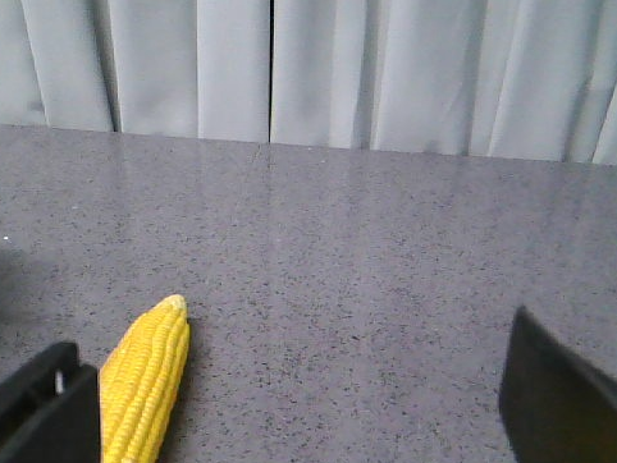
[request] depth of the point at (58, 252)
[reply] About 54.6 cm from the camera.
[request] depth of the point at (588, 462)
[reply] About 9.0 cm from the camera.
[request] depth of the point at (471, 340)
[reply] About 47.4 cm from the camera.
[request] depth of the point at (420, 209)
[reply] About 64.9 cm from the camera.
[request] depth of the point at (370, 28)
[reply] About 71.1 cm from the camera.
[request] depth of the point at (420, 129)
[reply] About 76.3 cm from the camera.
[request] distance from the point at (295, 129) to the point at (370, 28)?
[reply] I'd say 15.0 cm.
[request] Guess how far the point at (295, 129) is from the lens.
[reply] It's about 77.5 cm away.
